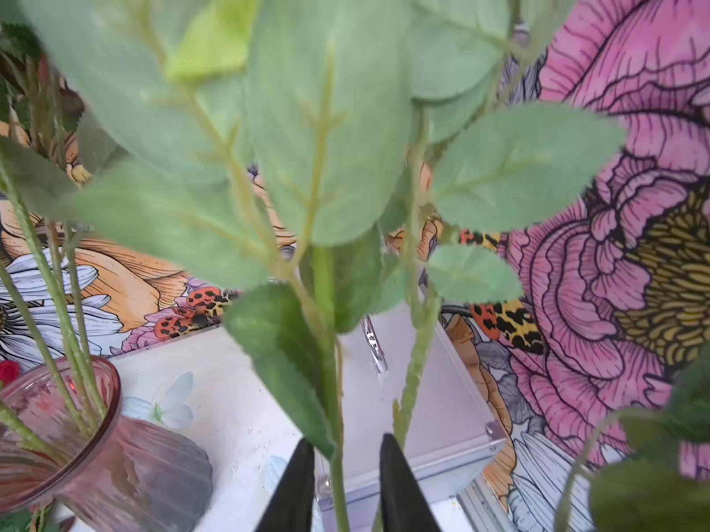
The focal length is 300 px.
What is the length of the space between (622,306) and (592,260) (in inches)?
1.30

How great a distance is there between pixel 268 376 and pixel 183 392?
46.7 cm

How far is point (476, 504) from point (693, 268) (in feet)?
1.100

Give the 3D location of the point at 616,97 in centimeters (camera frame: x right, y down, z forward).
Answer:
(14.8, -8.9, 17.8)

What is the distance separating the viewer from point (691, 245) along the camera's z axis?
0.534 ft

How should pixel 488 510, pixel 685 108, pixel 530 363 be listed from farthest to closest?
1. pixel 488 510
2. pixel 530 363
3. pixel 685 108

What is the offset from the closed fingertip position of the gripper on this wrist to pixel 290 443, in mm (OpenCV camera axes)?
(-84, 168, 296)

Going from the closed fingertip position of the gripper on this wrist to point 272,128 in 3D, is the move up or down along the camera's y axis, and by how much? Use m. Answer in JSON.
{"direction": "up", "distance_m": 0.078}

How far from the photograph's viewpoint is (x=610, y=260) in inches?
7.91

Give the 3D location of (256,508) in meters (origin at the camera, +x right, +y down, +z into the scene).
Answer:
(-0.117, 0.268, 0.338)

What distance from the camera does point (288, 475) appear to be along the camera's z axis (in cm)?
7.4

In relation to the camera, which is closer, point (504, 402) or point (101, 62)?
point (101, 62)

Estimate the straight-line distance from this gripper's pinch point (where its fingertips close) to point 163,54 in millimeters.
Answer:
102

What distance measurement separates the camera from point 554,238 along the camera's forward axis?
0.234 m

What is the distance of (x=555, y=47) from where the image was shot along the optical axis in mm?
201

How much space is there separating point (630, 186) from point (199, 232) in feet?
0.756

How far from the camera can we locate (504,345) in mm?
315

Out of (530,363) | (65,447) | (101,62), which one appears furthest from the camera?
(530,363)

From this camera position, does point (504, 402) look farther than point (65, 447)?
Yes

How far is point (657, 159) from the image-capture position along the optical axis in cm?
16.7

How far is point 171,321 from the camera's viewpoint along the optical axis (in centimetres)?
50.3

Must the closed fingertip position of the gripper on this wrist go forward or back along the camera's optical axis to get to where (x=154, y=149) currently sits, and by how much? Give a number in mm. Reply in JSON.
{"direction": "back", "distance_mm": 36}

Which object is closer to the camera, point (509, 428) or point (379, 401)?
point (379, 401)

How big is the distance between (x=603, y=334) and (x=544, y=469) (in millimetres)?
172

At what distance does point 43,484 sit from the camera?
172mm

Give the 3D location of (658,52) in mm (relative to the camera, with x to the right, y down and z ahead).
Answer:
(151, -99, 158)

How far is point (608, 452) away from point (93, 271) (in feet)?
1.973
